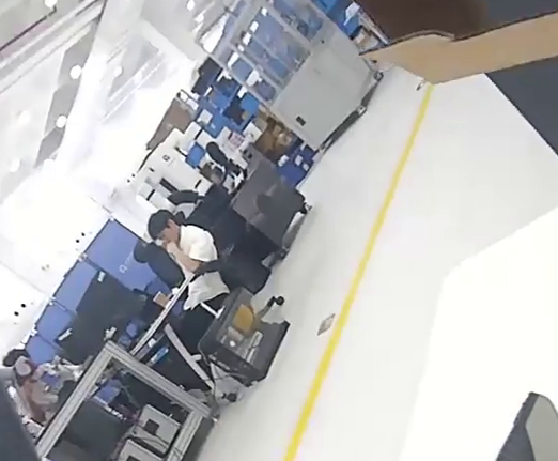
Seen from the camera, the spot at <276, 264> lies at a depth of four hundred eighty-one centimetres.
The depth of the spot at <356, 355> is two hundred twenty-eight centimetres.
From the spot at <234, 175> to the spot at <134, 42> it is three hundred fifty-three centimetres.
The distance from the camera to the spot at <294, 328> is three hundred twenty-four centimetres.
The photo places the spot at <415, 134> at a depth of three hundred ninety-one centimetres.
